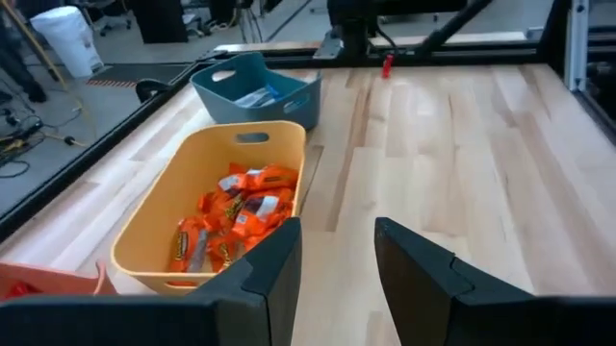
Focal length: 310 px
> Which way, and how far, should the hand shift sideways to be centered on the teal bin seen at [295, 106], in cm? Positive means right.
-3.2
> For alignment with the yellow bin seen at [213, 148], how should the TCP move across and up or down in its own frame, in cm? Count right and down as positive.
[-13.2, 4.4]
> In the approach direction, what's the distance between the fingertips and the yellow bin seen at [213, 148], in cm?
27.6
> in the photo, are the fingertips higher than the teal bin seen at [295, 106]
no
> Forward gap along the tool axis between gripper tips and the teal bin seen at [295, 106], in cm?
34.7
